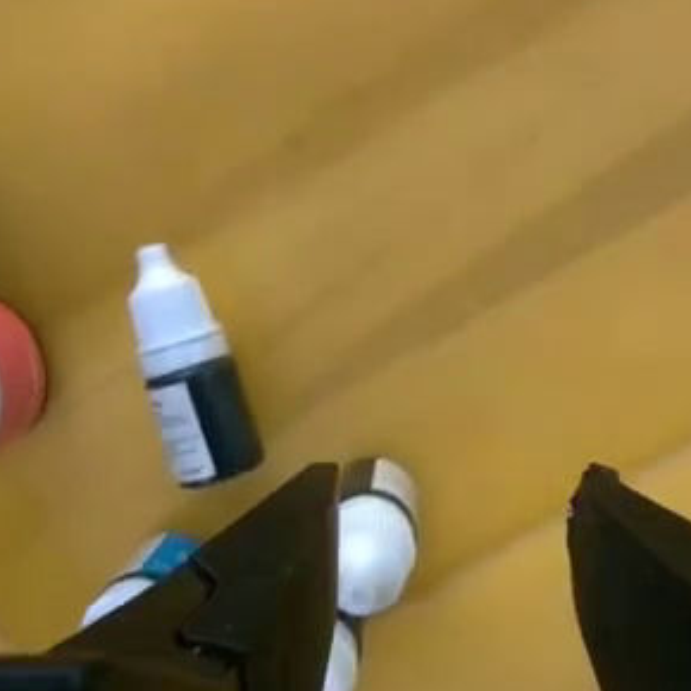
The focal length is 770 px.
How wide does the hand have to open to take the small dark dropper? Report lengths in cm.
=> Around 2 centimeters, I'd say.
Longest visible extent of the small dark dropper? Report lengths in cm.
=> Best guess, 5 centimeters.
